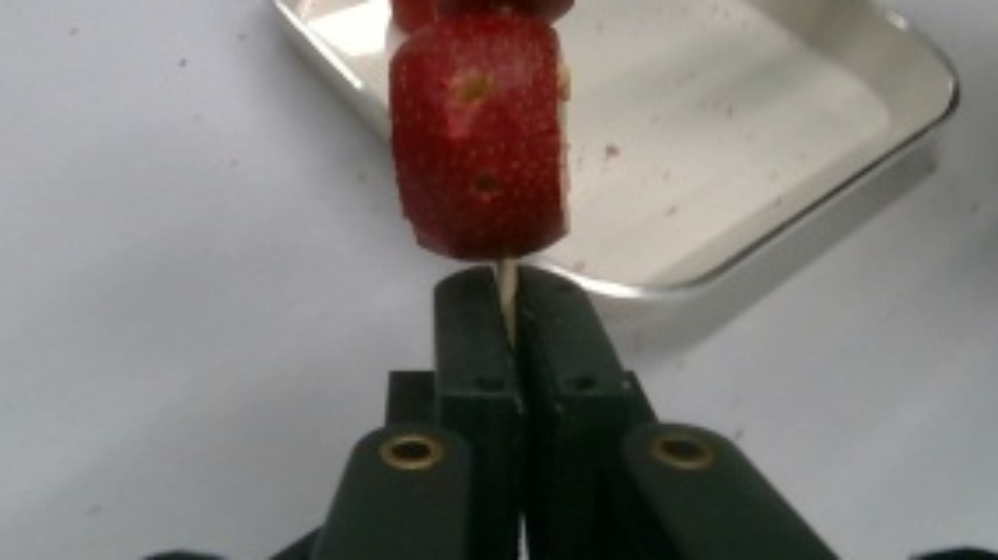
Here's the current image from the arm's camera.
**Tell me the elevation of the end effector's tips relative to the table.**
roughly 3.8 centimetres

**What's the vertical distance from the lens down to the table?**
roughly 13.2 centimetres

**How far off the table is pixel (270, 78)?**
roughly 0.0 centimetres

